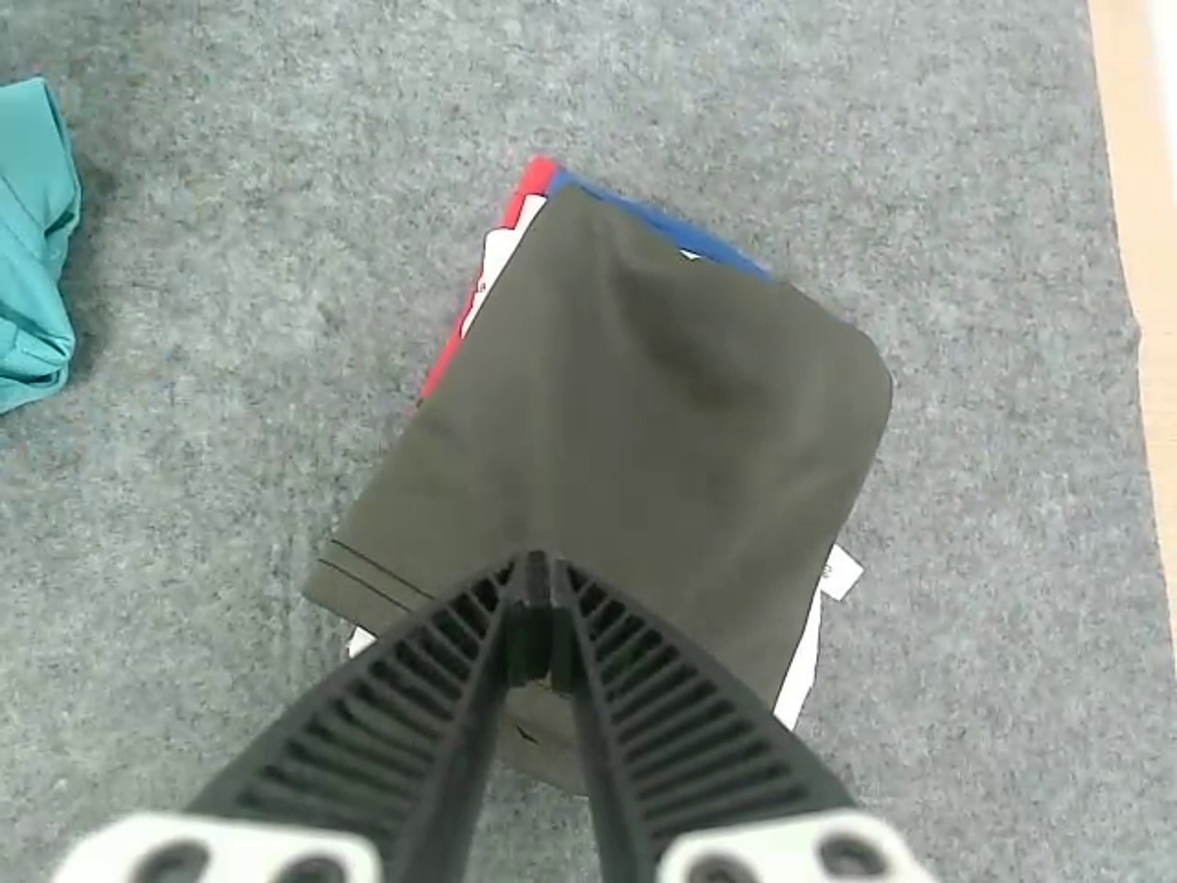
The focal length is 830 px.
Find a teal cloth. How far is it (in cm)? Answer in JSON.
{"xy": [39, 175], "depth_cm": 27.6}
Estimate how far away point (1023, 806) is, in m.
0.38
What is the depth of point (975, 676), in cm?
38.0
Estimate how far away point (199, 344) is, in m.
0.29
